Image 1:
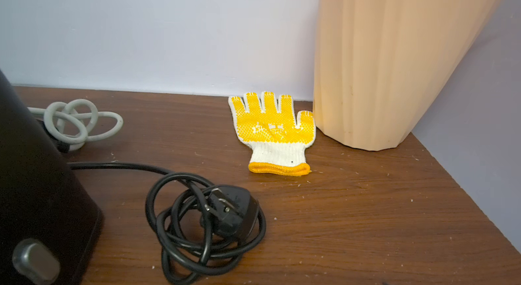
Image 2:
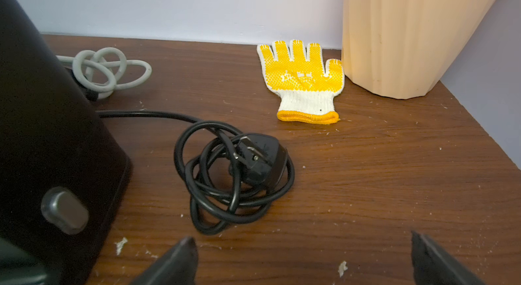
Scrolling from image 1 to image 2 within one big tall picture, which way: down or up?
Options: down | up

down

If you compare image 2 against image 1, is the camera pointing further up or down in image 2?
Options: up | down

down

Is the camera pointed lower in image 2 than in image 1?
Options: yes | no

yes

